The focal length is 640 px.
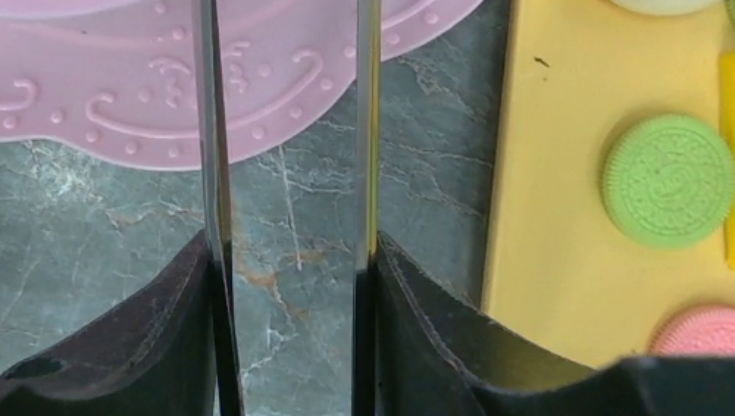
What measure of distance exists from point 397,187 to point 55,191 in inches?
4.36

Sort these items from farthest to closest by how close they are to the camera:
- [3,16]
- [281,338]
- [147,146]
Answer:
1. [281,338]
2. [147,146]
3. [3,16]

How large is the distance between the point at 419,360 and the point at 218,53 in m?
0.133

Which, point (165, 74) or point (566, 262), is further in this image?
point (566, 262)

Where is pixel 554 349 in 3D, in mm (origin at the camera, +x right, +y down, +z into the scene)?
(62, 47, 224)

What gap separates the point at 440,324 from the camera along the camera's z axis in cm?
9.3

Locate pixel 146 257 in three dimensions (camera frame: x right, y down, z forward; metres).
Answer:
(-0.072, 0.016, 0.200)

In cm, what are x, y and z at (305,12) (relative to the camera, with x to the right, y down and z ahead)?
(-2.0, -6.1, 19.4)

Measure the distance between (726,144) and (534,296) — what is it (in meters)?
0.080

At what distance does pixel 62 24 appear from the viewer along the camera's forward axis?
0.183m

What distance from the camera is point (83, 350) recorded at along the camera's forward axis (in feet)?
0.260

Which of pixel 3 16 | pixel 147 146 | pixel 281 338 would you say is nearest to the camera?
pixel 3 16

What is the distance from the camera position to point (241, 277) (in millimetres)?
206

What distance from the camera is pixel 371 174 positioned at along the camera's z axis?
208 mm

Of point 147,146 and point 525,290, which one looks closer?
point 147,146

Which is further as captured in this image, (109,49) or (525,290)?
(525,290)

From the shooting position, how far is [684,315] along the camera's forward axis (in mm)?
227

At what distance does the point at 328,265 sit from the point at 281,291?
1.8cm

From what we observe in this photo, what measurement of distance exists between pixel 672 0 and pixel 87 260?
7.75 inches

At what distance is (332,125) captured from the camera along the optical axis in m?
0.206

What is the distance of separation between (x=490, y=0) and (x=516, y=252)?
0.274ft

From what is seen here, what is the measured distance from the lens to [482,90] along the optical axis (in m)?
0.213

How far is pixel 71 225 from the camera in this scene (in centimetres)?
19.5
